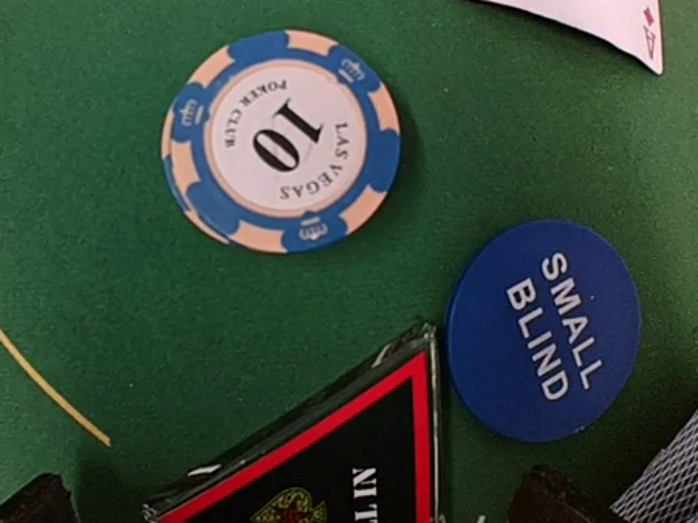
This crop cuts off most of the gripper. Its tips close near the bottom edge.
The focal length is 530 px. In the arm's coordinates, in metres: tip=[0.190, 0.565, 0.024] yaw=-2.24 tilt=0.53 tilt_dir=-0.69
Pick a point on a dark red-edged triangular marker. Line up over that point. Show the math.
Dark red-edged triangular marker: at (324, 502)
Spot straight below the gripper: (294, 506)
Offset right in the image ~ 0.005 m
Offset up in the image ~ 0.002 m
Image right, in the arm's axes = (cos(yaw), sin(yaw)) = (cos(-2.24), sin(-2.24)) = (-0.620, -0.784)
Image up, in the arm's axes = (-sin(yaw), cos(yaw)) = (0.784, -0.620)
Move = offset right * image right + offset up * image up = 0.005 * (-0.620, -0.784) + 0.002 * (0.784, -0.620) = (-0.002, -0.005) m
Goal = tip + move = (0.190, 0.565) + (-0.002, -0.005) = (0.188, 0.560) m
Distance to move = sqrt((-0.002)**2 + (-0.005)**2) = 0.005 m
Lined up before moving (within 0.02 m)? 0.005 < 0.02, so yes
